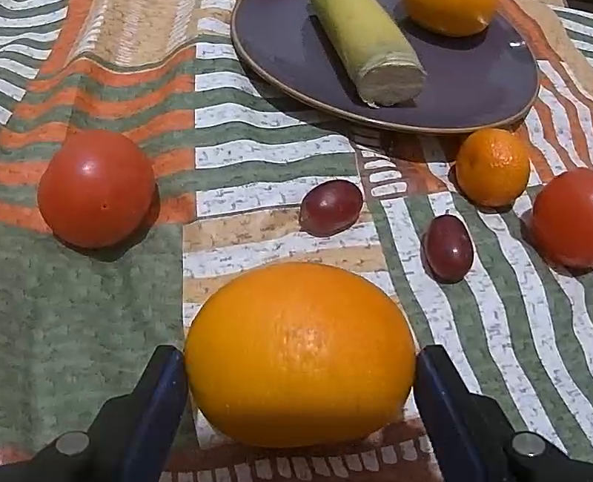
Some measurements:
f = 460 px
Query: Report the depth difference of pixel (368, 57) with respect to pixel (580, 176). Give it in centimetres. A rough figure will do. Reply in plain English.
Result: By about 4cm.
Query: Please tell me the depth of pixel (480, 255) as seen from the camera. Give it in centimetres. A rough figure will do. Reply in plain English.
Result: Close to 18cm.
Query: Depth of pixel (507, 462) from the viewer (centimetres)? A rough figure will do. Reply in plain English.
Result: It's roughly 7cm from the lens.
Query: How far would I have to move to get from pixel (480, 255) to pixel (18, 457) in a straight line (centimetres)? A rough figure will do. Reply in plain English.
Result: It comes to 19cm.
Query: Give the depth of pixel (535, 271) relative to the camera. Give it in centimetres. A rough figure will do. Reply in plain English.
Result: Somewhere near 18cm.
